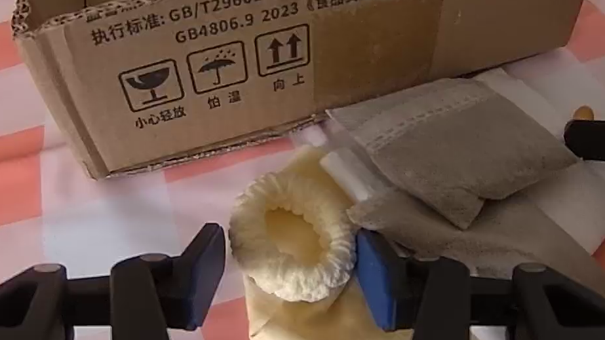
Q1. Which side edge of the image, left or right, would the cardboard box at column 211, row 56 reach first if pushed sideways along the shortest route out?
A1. left

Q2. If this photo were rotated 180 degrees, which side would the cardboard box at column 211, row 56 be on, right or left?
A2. right

